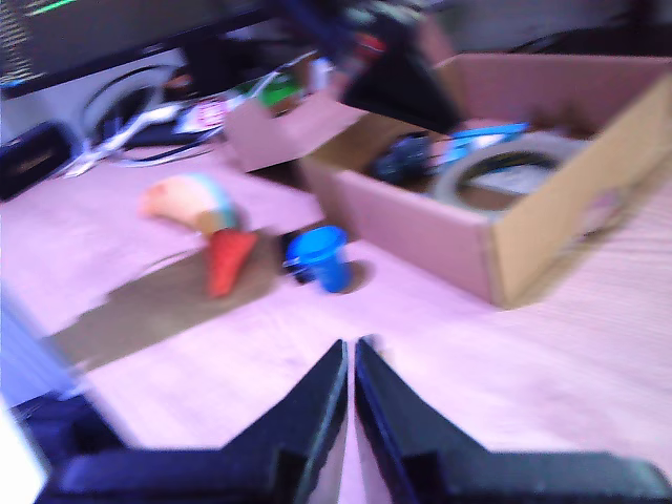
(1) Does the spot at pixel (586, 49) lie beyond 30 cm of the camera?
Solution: yes
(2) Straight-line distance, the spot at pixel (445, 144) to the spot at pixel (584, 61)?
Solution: Approximately 14.0 cm.
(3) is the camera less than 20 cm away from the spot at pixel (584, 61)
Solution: no
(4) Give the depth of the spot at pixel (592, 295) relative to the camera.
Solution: I'd estimate 28.5 cm.
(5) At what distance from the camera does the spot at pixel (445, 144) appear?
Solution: Its depth is about 47.8 cm.
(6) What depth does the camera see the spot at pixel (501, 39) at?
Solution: Roughly 64.4 cm from the viewpoint.
